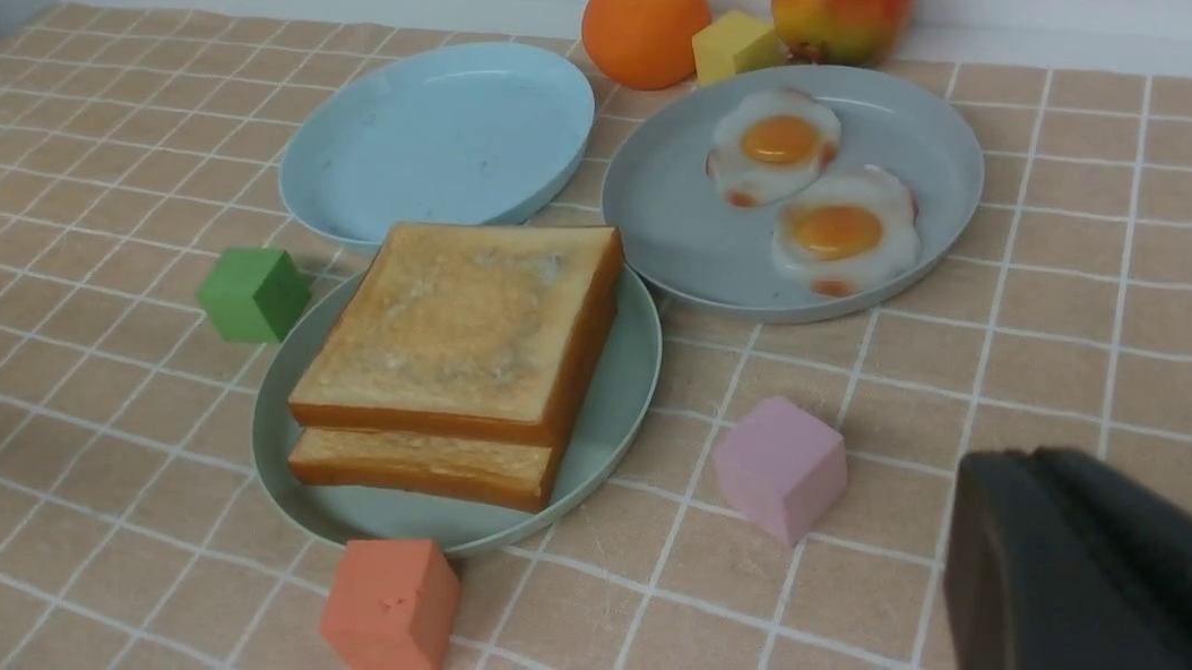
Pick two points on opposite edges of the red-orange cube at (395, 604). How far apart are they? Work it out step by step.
Real span ≈ 4.9 cm
Edge pixels: (326, 604), (458, 604)
Apparent span = 458 − 326 = 132 px
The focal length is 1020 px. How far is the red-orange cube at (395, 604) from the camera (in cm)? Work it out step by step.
Depth = focal length × real span ÷ apparent span = 1020 × 4.9 ÷ 132 = 37.9 cm
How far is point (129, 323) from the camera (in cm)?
57.3
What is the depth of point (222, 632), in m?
0.41
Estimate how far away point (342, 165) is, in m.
0.63
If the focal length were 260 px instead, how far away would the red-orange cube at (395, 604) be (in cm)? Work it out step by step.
Depth = focal length × real span ÷ apparent span = 260 × 4.9 ÷ 132 = 9.7 cm
